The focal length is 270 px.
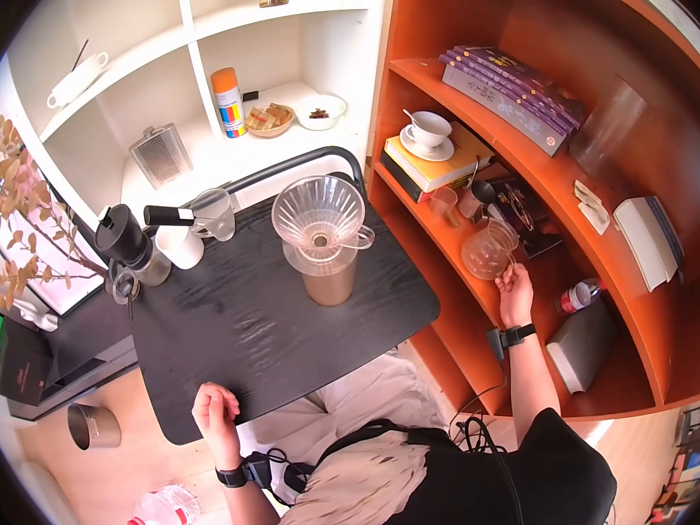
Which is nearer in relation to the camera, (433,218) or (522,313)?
(522,313)

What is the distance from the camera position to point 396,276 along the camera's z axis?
0.495 m

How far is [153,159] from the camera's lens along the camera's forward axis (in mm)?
468

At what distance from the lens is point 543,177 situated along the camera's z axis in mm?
311

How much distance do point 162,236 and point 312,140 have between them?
16.50 inches

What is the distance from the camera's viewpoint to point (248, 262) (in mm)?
497

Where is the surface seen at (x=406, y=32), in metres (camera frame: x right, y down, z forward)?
(0.106, -0.463, 0.383)

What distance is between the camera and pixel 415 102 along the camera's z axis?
0.572 metres

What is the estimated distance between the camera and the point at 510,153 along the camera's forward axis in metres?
0.329

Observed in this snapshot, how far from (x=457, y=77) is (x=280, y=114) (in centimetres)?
43.8

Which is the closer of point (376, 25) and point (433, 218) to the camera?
point (376, 25)

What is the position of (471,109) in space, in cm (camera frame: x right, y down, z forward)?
(20.7, -26.3, 37.3)

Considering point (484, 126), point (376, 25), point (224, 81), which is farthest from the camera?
point (224, 81)

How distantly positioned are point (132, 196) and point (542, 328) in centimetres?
109.4

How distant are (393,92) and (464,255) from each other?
0.407 metres

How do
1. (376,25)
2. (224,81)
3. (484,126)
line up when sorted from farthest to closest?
(224,81), (376,25), (484,126)

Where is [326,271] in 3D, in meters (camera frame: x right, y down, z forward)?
(-0.031, 0.011, 0.350)

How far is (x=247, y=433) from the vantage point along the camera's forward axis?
0.454m

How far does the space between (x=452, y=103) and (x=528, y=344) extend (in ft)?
1.493

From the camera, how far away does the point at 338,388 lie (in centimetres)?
53.5

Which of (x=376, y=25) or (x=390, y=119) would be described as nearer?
(x=376, y=25)

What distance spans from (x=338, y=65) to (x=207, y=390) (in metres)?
0.763

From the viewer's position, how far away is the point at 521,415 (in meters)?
0.340
